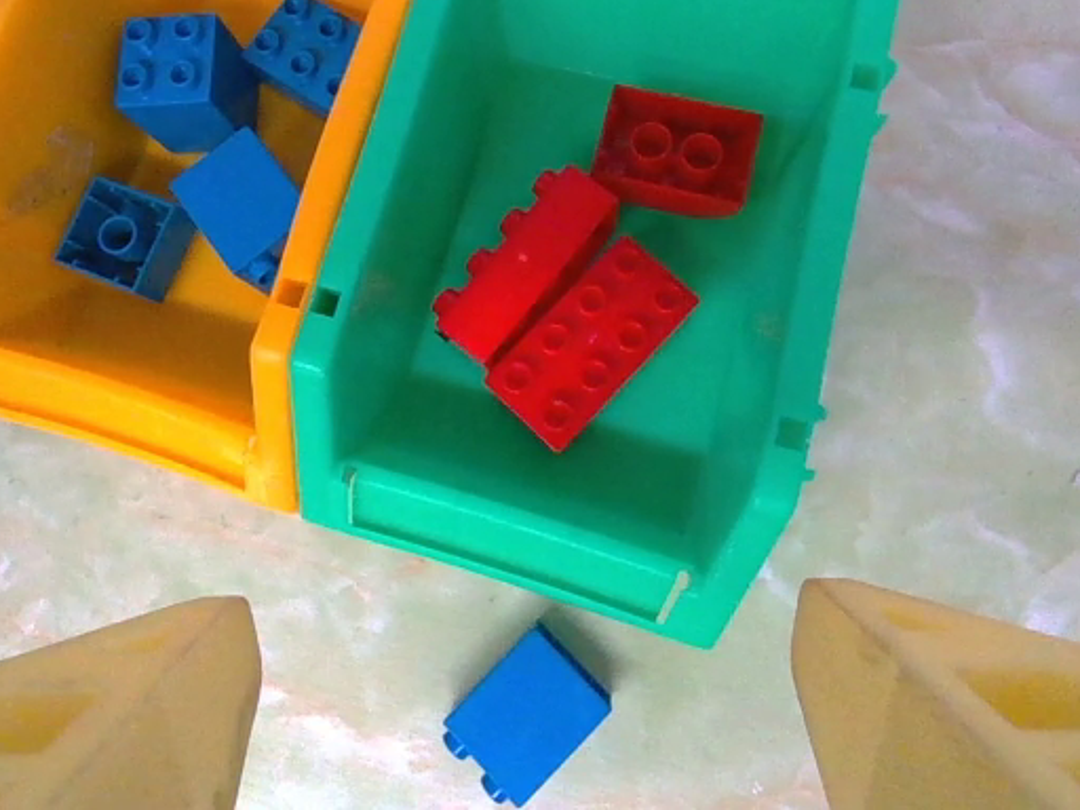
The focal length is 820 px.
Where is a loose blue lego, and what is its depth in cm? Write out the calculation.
Position in the image: (530, 711)
Endpoints: (479, 766), (577, 663)
Size in pixels = sqrt((577 - 479)^2 + (766 - 663)^2) = 142 px
Real size: about 4.0 cm
Distance = focal length * real size / size in pixels = 820 * 4.0 / 142 = 23.1 cm
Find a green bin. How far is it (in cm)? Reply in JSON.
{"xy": [503, 515], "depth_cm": 21.7}
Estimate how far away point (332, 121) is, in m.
0.212
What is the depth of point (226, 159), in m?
0.260
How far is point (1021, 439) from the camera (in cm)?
25.0
